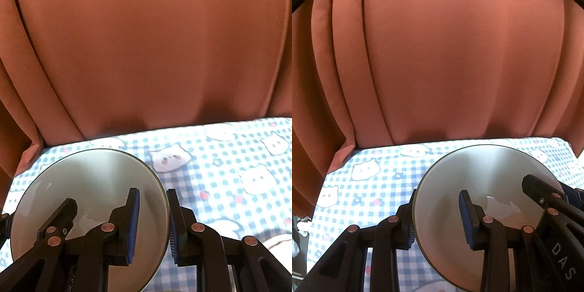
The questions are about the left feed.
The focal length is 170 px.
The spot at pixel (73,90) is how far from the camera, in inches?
15.3 inches or so.
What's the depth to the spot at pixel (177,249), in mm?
That's 67 millimeters.
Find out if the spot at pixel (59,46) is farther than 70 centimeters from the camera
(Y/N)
N.
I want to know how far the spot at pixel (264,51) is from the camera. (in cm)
That's 31.6 centimeters.
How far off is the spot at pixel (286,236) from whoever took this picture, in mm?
Maybe 218 millimeters.
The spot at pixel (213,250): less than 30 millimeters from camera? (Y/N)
N.
